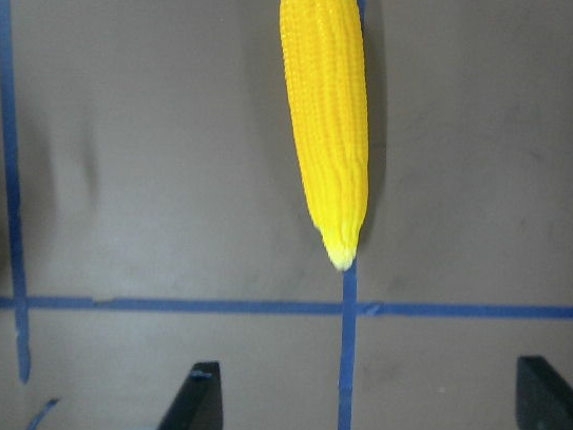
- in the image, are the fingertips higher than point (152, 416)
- Yes.
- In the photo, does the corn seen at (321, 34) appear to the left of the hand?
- Yes
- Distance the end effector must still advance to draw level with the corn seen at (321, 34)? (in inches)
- Estimated 5.7 inches.
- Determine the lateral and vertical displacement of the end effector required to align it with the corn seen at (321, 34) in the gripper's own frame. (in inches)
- Move the gripper 0.7 inches left and 5.4 inches up.
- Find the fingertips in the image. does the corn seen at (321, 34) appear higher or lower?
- In the image, the corn seen at (321, 34) appears higher than the fingertips.
